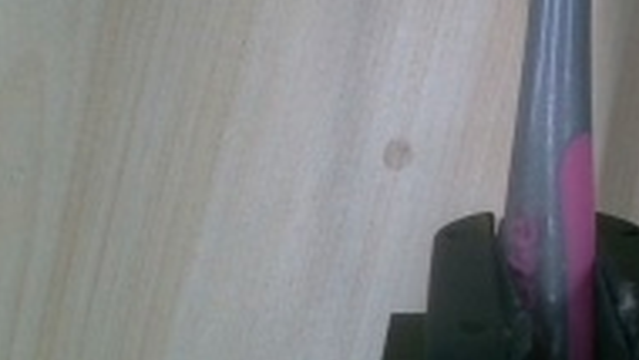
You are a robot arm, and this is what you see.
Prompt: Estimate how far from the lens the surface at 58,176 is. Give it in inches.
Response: 7.0 inches

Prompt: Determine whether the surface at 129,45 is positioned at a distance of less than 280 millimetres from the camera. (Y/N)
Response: Y

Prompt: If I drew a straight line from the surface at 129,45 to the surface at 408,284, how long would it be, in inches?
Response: 3.3 inches

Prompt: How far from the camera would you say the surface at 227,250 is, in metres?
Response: 0.164 metres

